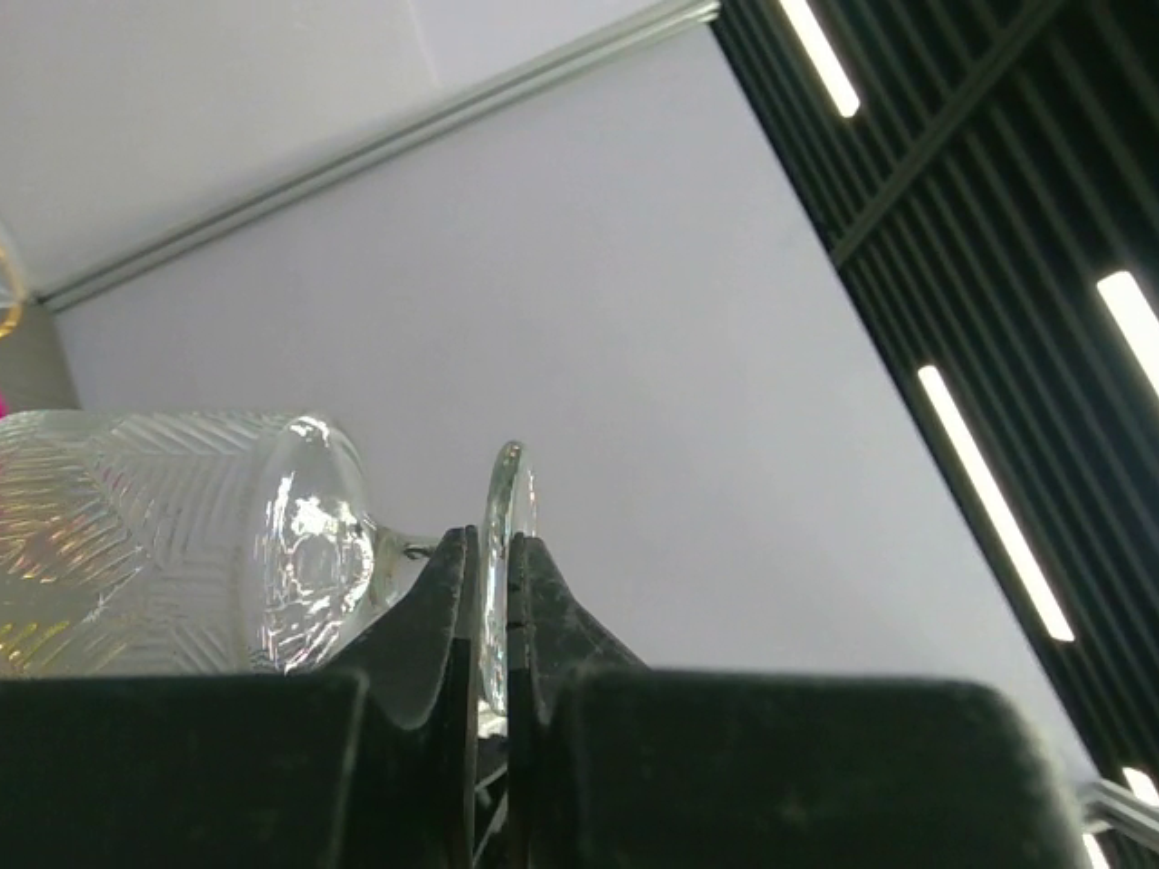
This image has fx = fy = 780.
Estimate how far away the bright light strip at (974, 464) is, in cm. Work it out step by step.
Actual size ≈ 99.9 cm
Endpoints: (925, 366), (1064, 640)
Apparent size = sqrt((1064 - 925)^2 + (640 - 366)^2) = 307 px
Depth = focal length * actual size / apparent size = 780 * 99.9 / 307 = 253.8 cm
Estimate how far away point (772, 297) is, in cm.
93.0
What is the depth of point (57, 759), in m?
0.031
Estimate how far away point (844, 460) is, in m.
0.897
